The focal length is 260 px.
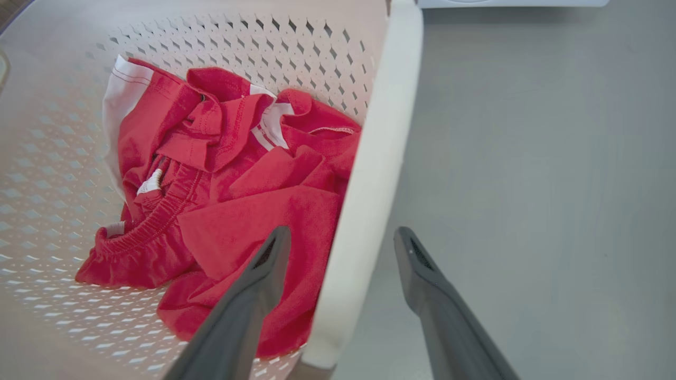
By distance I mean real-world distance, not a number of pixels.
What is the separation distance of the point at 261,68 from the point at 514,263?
8.33 inches

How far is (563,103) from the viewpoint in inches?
6.48

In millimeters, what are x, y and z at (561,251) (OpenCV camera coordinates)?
(132, 23, 151)

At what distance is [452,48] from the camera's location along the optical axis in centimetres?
19.2

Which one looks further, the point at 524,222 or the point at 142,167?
the point at 142,167

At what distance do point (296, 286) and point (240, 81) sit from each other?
6.64 inches

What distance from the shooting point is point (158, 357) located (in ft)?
0.455

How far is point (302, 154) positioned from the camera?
6.07 inches

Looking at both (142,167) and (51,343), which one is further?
(142,167)

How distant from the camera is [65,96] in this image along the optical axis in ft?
0.642

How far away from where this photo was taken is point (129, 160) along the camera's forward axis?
0.712ft

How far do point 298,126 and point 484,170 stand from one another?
0.417 feet

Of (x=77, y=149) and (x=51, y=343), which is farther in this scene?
(x=77, y=149)

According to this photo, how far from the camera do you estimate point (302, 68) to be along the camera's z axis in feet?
0.578

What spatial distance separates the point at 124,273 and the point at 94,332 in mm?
54

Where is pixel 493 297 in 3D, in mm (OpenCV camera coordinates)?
(90, 49, 151)

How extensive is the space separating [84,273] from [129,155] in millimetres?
96

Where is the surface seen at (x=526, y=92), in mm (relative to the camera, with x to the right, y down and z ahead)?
(124, -79, 169)

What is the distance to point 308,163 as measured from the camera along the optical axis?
0.504 feet

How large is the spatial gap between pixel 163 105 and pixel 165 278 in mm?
135

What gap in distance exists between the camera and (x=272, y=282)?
0.082m
